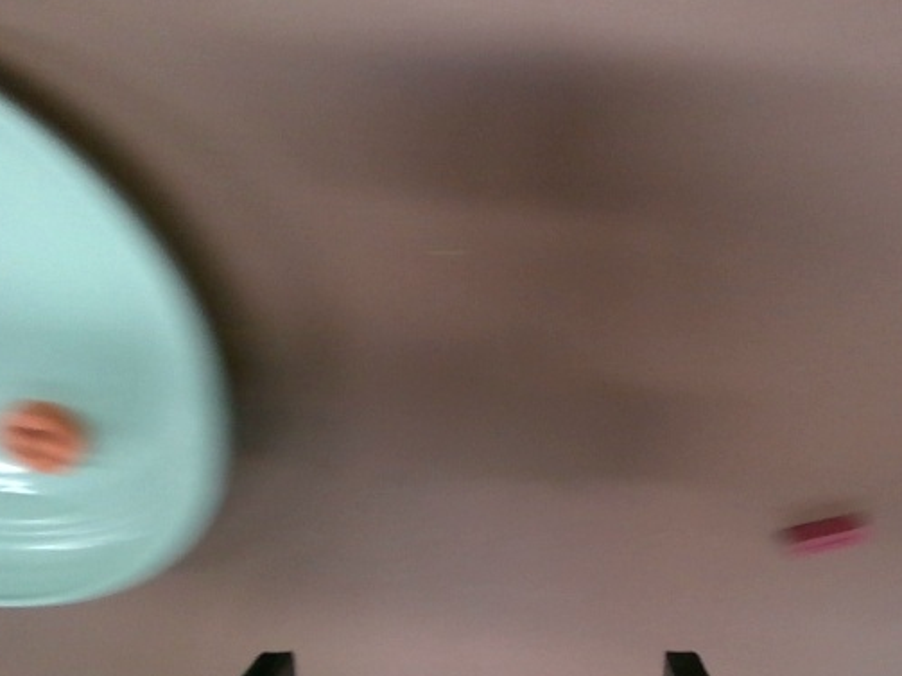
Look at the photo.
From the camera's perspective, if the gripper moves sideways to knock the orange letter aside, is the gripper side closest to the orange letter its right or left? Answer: left
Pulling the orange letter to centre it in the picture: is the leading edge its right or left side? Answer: right
